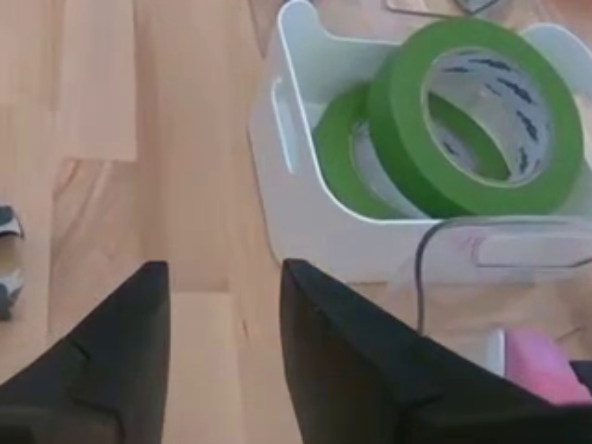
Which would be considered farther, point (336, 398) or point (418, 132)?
point (418, 132)

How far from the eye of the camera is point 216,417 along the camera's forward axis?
0.931 feet

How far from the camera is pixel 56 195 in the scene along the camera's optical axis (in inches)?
12.02

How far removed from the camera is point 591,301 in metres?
0.40

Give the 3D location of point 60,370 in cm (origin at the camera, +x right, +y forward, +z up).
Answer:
(-2.5, 6.2, -1.6)

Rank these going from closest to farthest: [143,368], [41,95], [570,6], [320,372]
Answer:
[143,368] < [320,372] < [41,95] < [570,6]

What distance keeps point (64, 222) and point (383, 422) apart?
0.27 metres

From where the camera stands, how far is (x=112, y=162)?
1.074 ft

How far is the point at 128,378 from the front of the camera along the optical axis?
63 mm

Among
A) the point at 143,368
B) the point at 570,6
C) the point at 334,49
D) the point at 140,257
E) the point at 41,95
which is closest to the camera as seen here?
the point at 143,368

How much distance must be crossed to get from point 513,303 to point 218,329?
17.6cm

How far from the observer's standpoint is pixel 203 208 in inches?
13.18

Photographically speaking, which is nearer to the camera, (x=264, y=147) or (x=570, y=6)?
(x=264, y=147)

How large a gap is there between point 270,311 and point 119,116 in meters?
0.14

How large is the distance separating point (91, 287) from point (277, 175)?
11.2 centimetres

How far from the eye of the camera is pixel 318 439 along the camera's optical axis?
90mm

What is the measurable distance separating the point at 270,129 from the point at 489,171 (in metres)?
0.14

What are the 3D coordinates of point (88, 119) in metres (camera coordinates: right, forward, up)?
(-0.121, 0.335, 0.060)

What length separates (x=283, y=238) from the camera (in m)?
0.32

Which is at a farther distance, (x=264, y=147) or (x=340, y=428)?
(x=264, y=147)

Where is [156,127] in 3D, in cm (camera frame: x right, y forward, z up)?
(-8.3, 35.1, 5.7)

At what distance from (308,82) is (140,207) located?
0.13 m

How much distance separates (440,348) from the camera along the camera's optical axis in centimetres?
7.7
